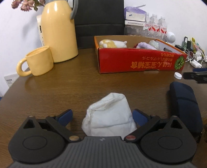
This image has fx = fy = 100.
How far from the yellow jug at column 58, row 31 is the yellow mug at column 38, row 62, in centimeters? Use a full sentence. Measured in 3D, the distance from the yellow mug at column 38, row 62 to the yellow jug at column 58, row 31 is 12.5 centimeters.
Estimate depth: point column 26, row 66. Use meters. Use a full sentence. In camera coordinates, point column 26, row 66 has a depth of 0.602 meters.
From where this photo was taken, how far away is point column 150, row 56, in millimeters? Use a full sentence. In this image, the depth of point column 150, row 56 is roughly 231 millimeters.
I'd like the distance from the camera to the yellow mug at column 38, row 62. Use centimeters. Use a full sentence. Looking through the camera, the yellow mug at column 38, row 62 is about 24.6 centimeters away.
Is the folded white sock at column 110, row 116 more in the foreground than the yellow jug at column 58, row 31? Yep
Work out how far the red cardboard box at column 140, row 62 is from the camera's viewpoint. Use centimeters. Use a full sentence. Seen from the camera, the red cardboard box at column 140, row 62 lies at a depth of 24.1 centimeters.
